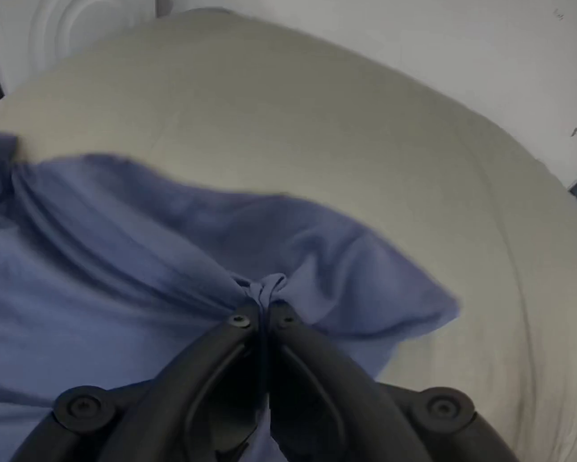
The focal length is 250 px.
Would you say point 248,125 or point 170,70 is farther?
point 170,70

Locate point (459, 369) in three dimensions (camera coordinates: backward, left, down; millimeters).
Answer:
(-169, -148, 124)

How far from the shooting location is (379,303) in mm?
162

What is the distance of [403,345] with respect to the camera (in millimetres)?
172

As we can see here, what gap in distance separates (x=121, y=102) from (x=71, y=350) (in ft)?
0.904

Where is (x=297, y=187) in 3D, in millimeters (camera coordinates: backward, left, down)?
(-228, -9, -39)

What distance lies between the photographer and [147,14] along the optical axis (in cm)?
51.6

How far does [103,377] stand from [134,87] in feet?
1.086

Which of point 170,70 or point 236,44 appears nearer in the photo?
point 170,70

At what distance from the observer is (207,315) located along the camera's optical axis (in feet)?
0.483

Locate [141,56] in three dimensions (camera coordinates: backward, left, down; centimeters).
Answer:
(-30.5, 24.4, -28.6)

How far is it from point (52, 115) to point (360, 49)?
2.557 ft

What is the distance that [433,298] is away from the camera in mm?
176

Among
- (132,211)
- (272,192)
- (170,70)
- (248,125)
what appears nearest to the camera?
(132,211)

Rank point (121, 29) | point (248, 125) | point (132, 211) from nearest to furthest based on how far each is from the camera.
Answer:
point (132, 211)
point (248, 125)
point (121, 29)

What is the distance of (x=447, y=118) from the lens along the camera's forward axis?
448 mm

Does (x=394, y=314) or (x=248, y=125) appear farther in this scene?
(x=248, y=125)

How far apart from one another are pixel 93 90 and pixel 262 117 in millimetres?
244

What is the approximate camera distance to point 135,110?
9.23 inches

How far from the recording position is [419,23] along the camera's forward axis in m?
0.494

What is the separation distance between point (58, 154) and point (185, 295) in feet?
0.687

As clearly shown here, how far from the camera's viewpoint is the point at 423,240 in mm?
232

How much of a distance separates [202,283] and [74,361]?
105 mm
